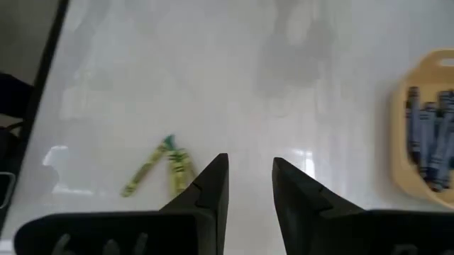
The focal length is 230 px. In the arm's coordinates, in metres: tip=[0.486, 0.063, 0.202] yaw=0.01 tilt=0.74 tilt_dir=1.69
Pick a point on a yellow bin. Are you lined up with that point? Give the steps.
Yellow bin: at (430, 76)
Where the gripper would land if lowered vertically: (251, 197)
Offset right in the picture ≈ 0.213 m
Offset up in the picture ≈ 0.133 m
Picture right, in the arm's axes = (cos(yaw), sin(yaw)) = (cos(0.01), sin(0.01)) = (1.000, 0.010)
Picture up, in the arm's axes = (-sin(yaw), cos(yaw)) = (-0.010, 1.000)
Move = offset right × picture right + offset up × picture up = 0.213 × (1.000, 0.010) + 0.133 × (-0.010, 1.000) = (0.212, 0.135) m
Target = tip + move = (0.486, 0.063) + (0.212, 0.135) = (0.698, 0.198) m
Length of the move = √(0.212² + 0.135²) = 0.251 m
Lined up (within 0.02 m)? 0.251 ≥ 0.02, so no
